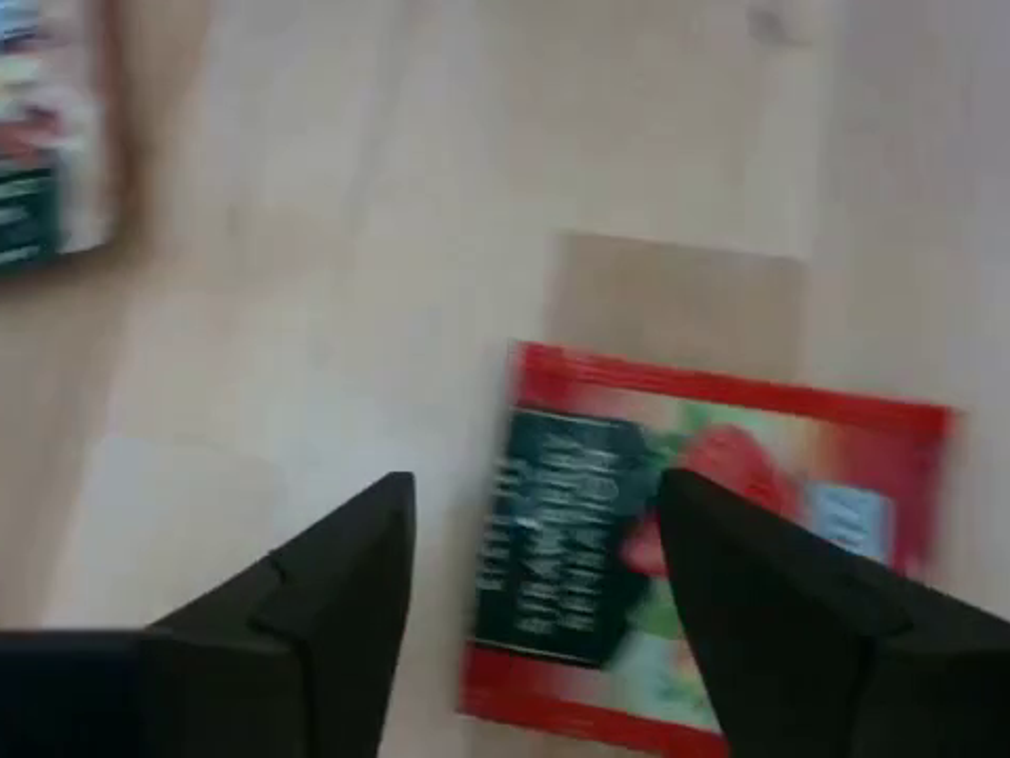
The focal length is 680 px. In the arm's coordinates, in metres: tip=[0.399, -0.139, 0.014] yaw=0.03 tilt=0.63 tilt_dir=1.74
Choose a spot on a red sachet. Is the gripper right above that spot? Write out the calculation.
Red sachet: pixel (583, 540)
Where the gripper would land: (544, 512)
Offset right in the picture ≈ 0.007 m
Offset up in the picture ≈ -0.004 m
Picture right, in the arm's axes = (cos(yaw), sin(yaw)) = (cos(0.03), sin(0.03)) = (1.000, 0.030)
Picture up, in the arm's axes = (-sin(yaw), cos(yaw)) = (-0.030, 1.000)
Move = offset right · picture right + offset up · picture up = 0.007 · (1.000, 0.030) + (-0.004) · (-0.030, 1.000) = (0.007, -0.004) m
Target = tip + move = (0.399, -0.139) + (0.007, -0.004) = (0.406, -0.143) m
Length of the move = √(0.007² + (-0.004)²) = 0.008 m
Lined up (within 0.02 m)? 0.008 < 0.02, so yes
